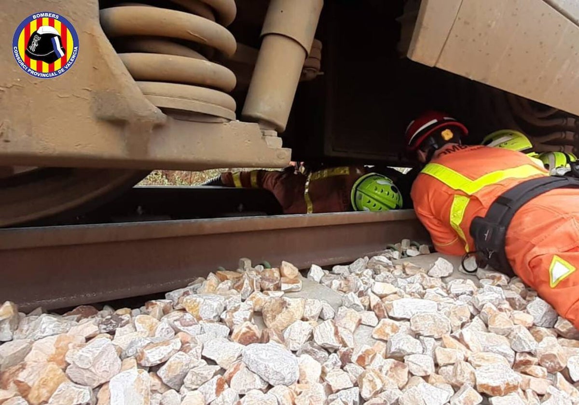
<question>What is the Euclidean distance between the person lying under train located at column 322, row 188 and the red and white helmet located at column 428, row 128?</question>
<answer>0.68 meters</answer>
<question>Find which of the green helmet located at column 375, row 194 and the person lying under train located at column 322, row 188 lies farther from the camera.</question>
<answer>the person lying under train</answer>
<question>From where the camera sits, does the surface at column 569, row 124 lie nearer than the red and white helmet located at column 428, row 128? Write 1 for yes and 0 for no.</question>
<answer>0</answer>
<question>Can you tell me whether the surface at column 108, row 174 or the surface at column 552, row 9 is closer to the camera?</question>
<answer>the surface at column 108, row 174</answer>
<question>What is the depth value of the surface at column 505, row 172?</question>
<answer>2.27 meters</answer>
